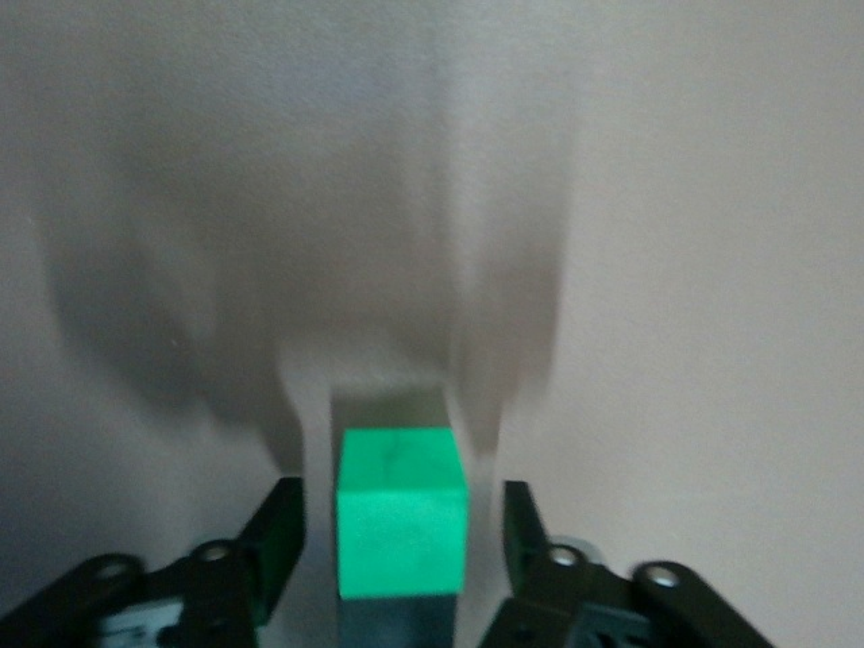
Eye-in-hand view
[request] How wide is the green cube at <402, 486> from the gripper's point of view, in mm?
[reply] ~33 mm
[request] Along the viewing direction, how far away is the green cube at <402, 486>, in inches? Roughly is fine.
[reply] ~5 in
